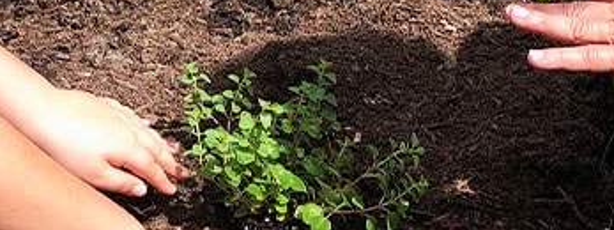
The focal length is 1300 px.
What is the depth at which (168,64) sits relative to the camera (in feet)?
9.60

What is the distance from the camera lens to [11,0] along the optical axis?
307 cm

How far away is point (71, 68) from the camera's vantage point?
289 cm

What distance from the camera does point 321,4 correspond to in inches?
121

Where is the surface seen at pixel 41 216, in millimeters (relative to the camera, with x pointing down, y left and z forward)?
(159, 415, 2025)

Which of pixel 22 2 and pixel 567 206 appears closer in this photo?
pixel 567 206

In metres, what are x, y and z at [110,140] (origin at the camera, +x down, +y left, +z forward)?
(0.05, 0.37, 2.47)

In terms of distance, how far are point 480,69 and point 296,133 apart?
1.61ft

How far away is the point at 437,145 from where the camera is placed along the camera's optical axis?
2729 millimetres

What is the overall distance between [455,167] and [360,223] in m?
0.25

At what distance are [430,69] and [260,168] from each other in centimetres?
64

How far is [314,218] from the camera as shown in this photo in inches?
93.5

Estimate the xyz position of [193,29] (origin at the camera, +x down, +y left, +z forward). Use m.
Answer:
(-0.20, 0.26, 3.02)

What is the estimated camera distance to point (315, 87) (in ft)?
7.96

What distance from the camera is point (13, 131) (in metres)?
1.95

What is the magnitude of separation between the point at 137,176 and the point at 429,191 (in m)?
0.59

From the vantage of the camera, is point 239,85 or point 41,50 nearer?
point 239,85

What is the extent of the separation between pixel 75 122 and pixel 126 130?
0.13 meters

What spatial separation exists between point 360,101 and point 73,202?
90cm

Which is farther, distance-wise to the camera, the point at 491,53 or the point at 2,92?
the point at 491,53

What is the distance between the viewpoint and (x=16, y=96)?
2.32 metres
